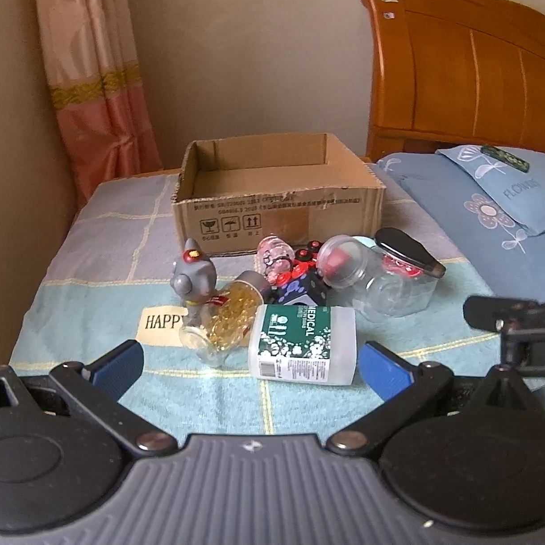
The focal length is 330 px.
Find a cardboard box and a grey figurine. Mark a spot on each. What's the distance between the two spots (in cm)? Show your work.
Cardboard box: pixel (301, 189), depth ≈ 35.9 cm
Grey figurine: pixel (192, 281), depth ≈ 28.9 cm
Gap across the image ≈ 14.5 cm
Depth gap = 35.9 − 28.9 = 7.0 cm
Distance = √(gap across the image² + depth gap²) = √(14.5² + 7.0²) = 16.1 cm
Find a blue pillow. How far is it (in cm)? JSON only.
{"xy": [527, 207], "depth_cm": 59.9}
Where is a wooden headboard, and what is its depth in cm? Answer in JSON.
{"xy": [468, 66], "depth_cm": 76.0}
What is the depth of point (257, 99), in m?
0.998
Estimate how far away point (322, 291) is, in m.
0.296
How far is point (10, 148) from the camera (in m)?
0.530
